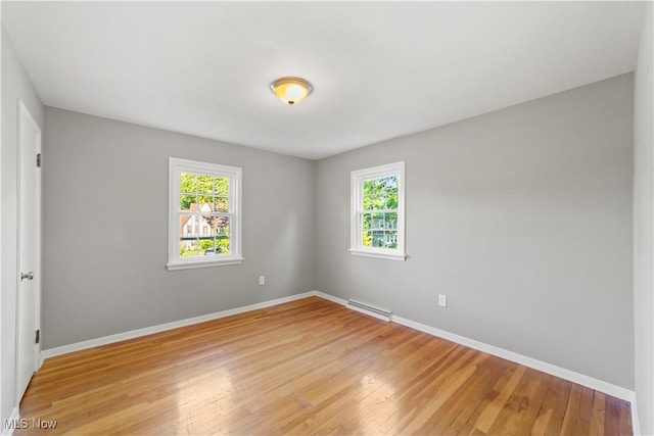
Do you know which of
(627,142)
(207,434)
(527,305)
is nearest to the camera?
(207,434)

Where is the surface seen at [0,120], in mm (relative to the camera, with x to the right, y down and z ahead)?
(-1844, -548, 1581)

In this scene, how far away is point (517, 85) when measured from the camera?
7.68ft

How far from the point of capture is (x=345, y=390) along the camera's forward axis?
2213 mm

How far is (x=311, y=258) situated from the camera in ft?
16.5

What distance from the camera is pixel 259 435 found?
175 cm

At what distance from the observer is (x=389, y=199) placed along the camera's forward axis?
3.95 m

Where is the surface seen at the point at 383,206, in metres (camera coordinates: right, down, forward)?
(0.82, -0.16, 4.04)

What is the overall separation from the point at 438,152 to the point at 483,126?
1.74ft

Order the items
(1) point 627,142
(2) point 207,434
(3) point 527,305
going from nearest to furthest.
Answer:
(2) point 207,434
(1) point 627,142
(3) point 527,305

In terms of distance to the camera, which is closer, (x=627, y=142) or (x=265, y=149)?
(x=627, y=142)

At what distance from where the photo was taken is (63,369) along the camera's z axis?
252cm

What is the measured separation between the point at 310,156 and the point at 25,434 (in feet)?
13.8

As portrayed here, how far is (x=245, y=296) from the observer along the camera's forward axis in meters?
4.15

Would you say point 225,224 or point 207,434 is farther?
point 225,224

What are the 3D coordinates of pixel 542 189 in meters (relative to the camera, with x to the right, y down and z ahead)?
(1.96, -0.26, 2.55)

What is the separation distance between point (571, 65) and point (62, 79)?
3937 millimetres

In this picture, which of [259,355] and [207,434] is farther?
[259,355]

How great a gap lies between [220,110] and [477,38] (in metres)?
2.33

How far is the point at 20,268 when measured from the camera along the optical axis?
6.48 feet

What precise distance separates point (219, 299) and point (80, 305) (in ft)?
4.80

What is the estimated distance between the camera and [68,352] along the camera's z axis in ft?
9.26

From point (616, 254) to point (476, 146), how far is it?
149 cm
